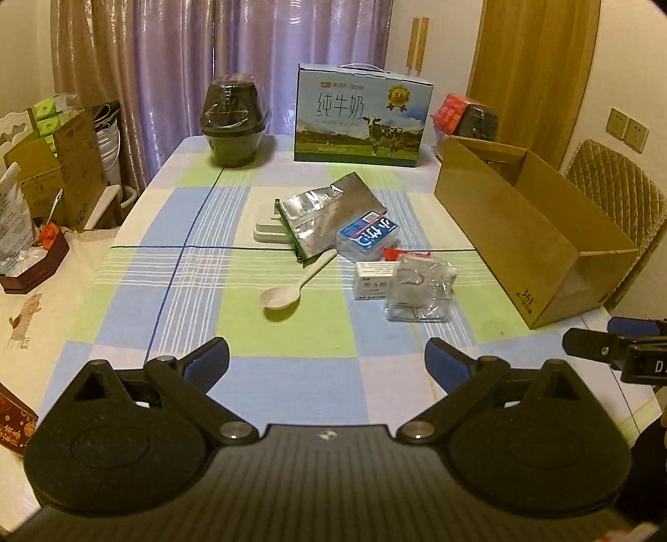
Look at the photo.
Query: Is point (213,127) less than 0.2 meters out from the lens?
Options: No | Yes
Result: No
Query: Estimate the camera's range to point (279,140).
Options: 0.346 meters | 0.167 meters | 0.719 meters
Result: 0.719 meters
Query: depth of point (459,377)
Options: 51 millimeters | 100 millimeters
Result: 100 millimeters
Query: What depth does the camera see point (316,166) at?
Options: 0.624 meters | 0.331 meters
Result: 0.624 meters
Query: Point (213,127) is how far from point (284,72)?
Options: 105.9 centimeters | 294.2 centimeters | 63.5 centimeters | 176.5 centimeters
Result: 105.9 centimeters
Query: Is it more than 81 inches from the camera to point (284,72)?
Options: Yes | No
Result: No
